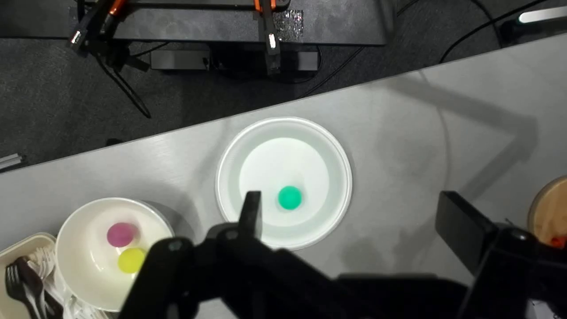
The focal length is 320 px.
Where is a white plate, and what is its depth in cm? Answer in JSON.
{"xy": [284, 153], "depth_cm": 55.0}
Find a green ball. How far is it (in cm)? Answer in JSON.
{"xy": [290, 193], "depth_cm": 52.5}
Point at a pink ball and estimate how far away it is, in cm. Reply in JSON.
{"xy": [122, 231], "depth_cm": 52.0}
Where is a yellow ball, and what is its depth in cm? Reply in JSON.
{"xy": [130, 258], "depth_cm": 52.5}
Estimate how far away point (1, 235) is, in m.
0.55
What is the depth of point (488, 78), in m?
0.56
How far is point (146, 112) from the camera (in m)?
1.28
